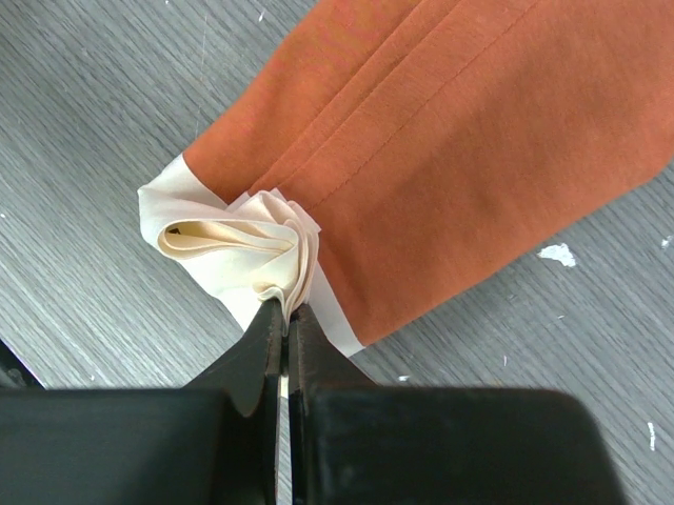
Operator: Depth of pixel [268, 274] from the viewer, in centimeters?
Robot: 13
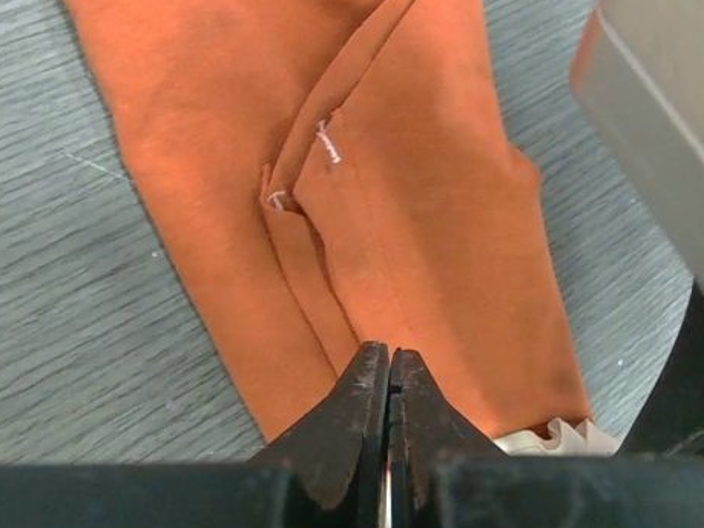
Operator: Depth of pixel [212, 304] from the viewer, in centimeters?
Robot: 16
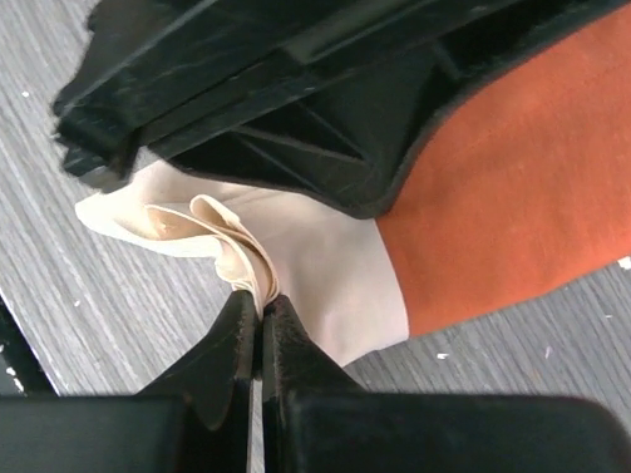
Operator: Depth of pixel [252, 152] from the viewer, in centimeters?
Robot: 13
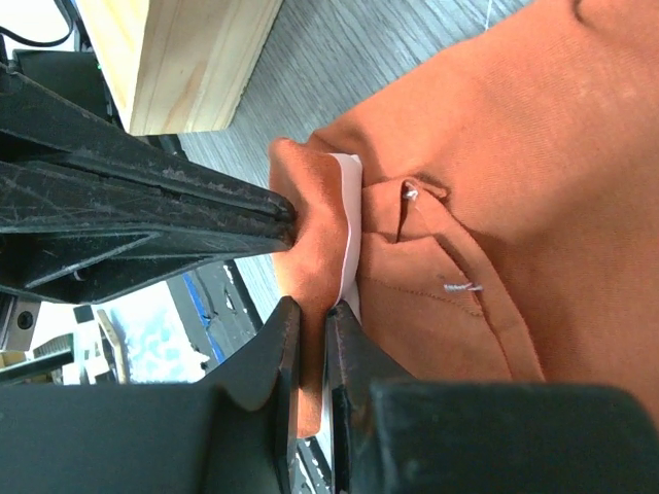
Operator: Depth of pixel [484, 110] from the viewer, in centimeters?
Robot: 11
